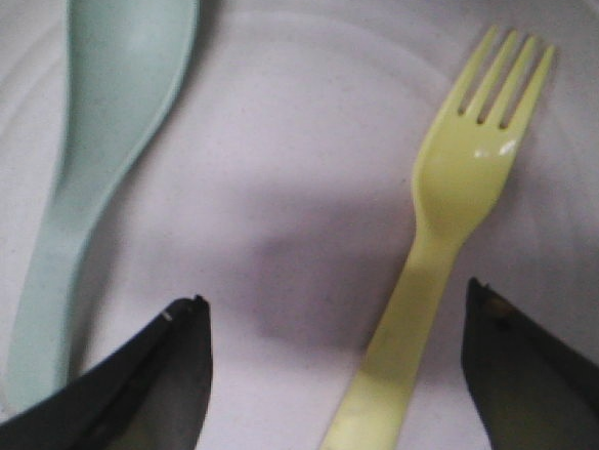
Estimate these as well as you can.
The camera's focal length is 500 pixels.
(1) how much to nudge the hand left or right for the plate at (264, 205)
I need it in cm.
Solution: 2.2 left
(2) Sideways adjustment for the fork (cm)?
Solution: 3.7 right
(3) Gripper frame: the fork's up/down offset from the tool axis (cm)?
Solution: 3.1 up
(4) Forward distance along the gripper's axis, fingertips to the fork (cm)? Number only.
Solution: 4.1
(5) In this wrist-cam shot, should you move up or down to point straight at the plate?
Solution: up
